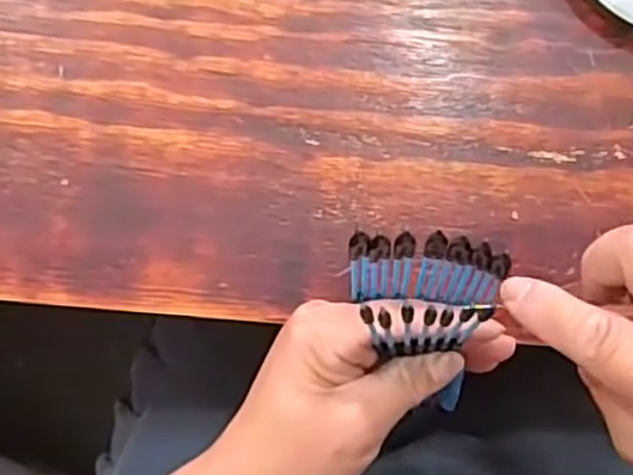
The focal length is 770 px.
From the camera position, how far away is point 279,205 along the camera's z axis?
0.418m

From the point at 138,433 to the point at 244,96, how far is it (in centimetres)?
28.4

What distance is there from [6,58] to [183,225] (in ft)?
0.415

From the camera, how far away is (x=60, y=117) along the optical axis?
0.424 meters

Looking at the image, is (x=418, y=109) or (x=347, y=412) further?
(x=418, y=109)

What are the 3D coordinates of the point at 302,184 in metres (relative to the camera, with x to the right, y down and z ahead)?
(-0.006, -0.029, 0.417)

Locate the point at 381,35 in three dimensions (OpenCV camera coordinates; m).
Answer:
(0.036, -0.113, 0.420)

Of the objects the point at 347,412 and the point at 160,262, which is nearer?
the point at 347,412

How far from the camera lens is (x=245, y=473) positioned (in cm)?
30.9

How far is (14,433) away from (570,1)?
98.7 centimetres

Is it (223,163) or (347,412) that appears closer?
(347,412)

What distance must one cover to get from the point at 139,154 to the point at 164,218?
36 millimetres

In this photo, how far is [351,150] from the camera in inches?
16.43

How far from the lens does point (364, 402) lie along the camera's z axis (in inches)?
12.06

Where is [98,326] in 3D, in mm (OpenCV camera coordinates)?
(-295, 120, 1168)

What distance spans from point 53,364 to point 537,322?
1.022 metres

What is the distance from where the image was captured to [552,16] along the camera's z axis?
0.417m

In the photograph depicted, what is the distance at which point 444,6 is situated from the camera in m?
0.422

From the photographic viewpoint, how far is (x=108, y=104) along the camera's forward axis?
1.384 ft

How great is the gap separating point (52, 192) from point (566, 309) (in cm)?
28.5

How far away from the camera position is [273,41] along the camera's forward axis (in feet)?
1.383
